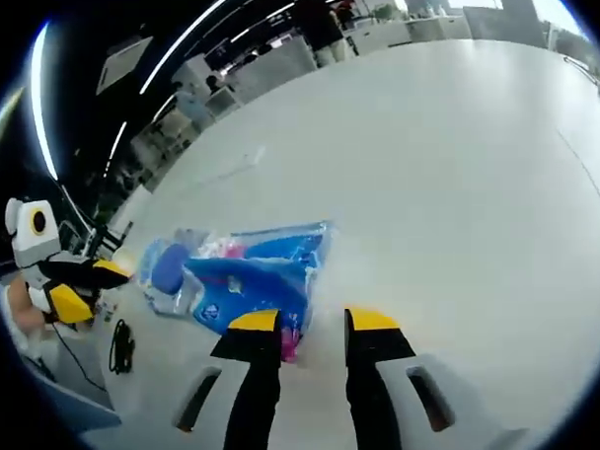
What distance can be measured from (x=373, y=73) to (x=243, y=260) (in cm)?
47.3

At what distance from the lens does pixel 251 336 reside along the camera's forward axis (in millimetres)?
74

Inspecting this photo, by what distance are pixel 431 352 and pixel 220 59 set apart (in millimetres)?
3936

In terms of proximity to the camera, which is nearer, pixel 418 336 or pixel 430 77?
pixel 418 336

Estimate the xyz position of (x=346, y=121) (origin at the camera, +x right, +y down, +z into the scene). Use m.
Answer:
(0.066, -0.148, 0.268)

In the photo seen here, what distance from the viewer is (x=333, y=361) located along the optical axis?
10.9cm

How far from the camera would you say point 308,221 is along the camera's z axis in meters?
0.190

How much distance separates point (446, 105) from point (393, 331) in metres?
0.274

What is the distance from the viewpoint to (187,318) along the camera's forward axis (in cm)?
19.4

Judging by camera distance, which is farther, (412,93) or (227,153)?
(227,153)

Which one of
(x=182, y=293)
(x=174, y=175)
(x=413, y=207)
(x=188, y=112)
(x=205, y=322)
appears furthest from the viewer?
(x=188, y=112)

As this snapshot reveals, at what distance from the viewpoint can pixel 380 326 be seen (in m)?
0.085

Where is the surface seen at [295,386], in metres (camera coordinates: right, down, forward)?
(-0.004, 0.108, 0.108)

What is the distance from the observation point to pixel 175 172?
28.81 inches

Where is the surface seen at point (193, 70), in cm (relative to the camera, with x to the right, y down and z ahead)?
(-269.9, -375.9, 359.2)

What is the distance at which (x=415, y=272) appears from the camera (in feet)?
0.381

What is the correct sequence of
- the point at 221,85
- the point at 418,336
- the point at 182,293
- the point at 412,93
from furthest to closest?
the point at 221,85 > the point at 412,93 > the point at 182,293 > the point at 418,336

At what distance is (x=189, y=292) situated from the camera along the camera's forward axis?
0.184m

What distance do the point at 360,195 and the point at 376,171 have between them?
1.28 inches

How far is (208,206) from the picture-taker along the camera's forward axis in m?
0.323

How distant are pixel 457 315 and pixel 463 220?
0.220 feet

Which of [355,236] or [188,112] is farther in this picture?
[188,112]

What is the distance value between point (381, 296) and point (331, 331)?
3.9 centimetres
